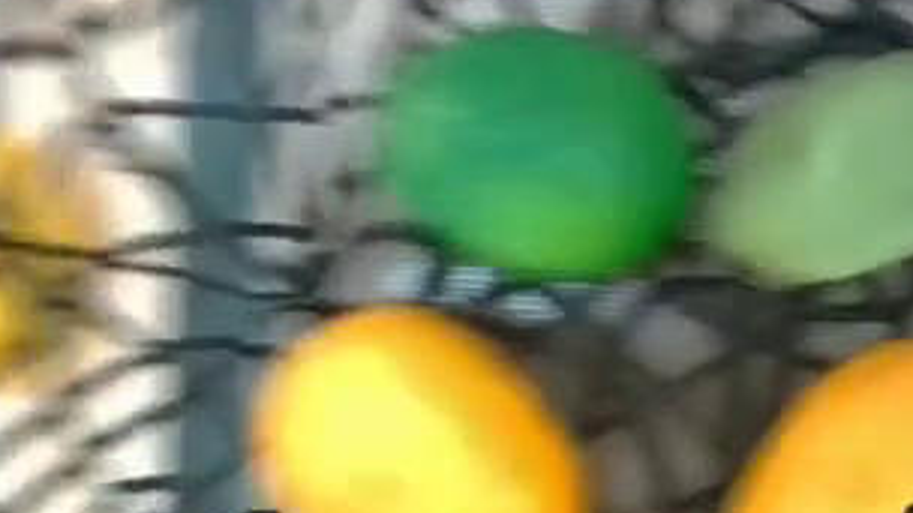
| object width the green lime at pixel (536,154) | 0.06 m. |
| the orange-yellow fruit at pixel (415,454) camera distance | 0.19 m. |
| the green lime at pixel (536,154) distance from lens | 0.19 m. |
